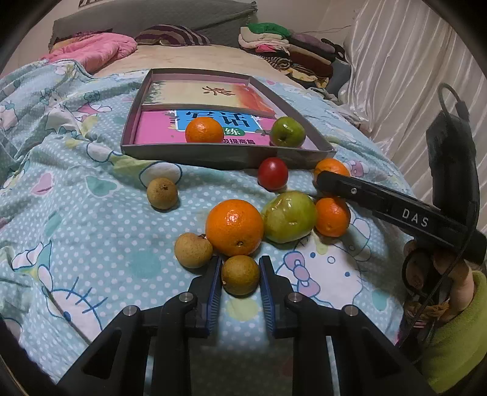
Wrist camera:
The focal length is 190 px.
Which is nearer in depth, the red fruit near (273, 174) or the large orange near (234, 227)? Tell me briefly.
That's the large orange.
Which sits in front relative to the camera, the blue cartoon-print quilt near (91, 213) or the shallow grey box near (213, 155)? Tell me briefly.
The blue cartoon-print quilt is closer to the camera.
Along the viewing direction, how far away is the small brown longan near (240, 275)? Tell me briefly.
10.3 cm, roughly.
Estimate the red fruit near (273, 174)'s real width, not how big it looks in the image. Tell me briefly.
Looks like 2.8 cm.
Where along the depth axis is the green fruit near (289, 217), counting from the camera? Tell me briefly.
The green fruit near (289, 217) sits about 12.7 cm away.
